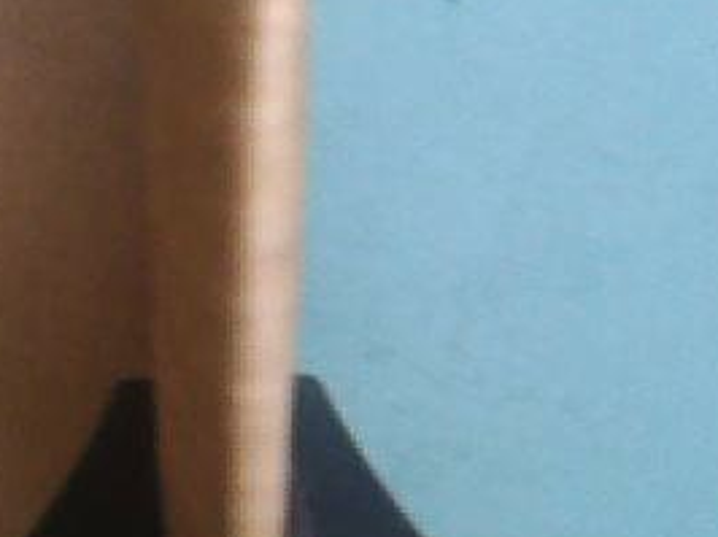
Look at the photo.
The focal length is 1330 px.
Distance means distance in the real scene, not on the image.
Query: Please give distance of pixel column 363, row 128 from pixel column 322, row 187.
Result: about 1.4 centimeters
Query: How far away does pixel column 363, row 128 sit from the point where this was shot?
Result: about 25.9 centimeters
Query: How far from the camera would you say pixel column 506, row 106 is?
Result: about 26.5 centimeters
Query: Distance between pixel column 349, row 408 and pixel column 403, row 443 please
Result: about 1.3 centimeters
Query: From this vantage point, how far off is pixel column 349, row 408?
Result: about 26.3 centimeters
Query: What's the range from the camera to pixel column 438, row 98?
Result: about 26.2 centimeters
